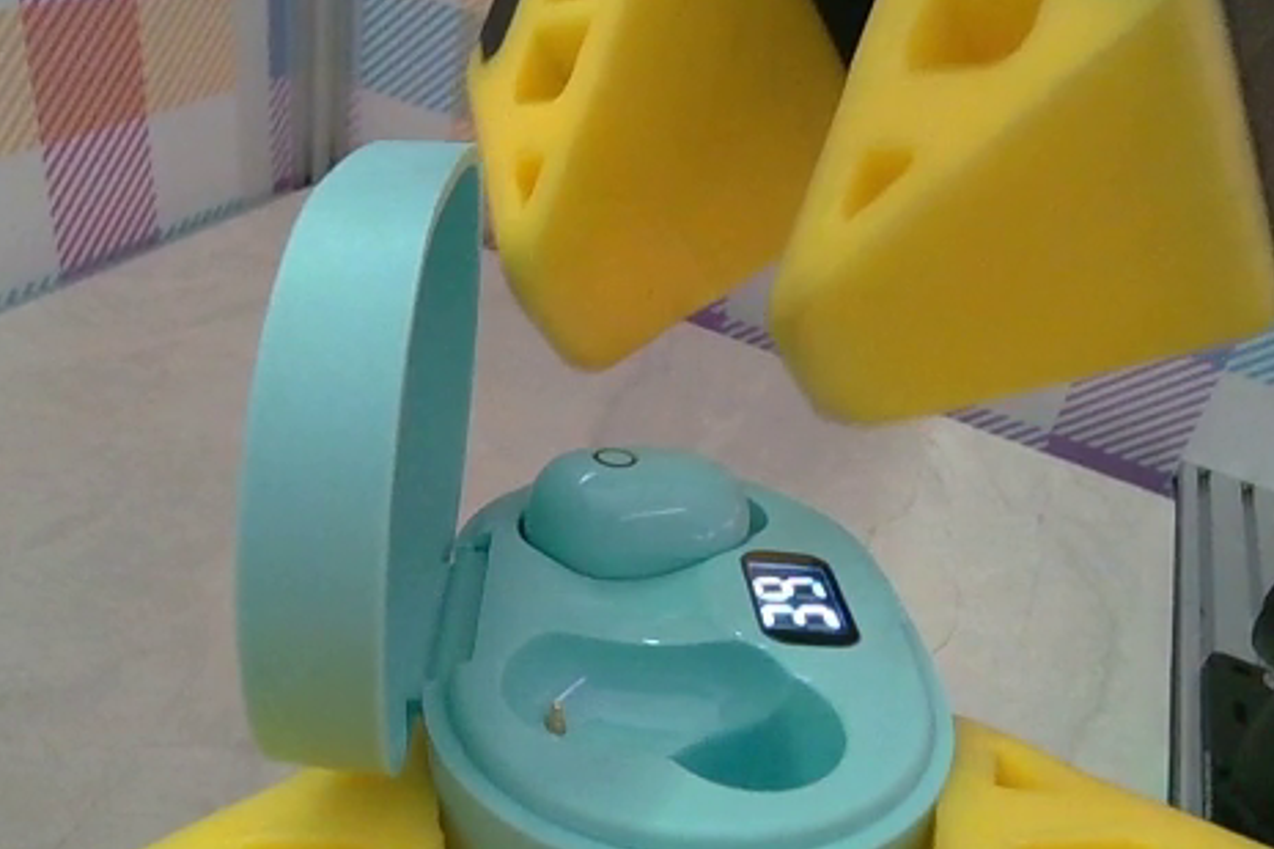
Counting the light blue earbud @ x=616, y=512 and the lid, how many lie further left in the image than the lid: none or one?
none

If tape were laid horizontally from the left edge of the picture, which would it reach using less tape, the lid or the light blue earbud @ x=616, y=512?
the lid

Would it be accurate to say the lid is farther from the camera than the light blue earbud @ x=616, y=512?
no

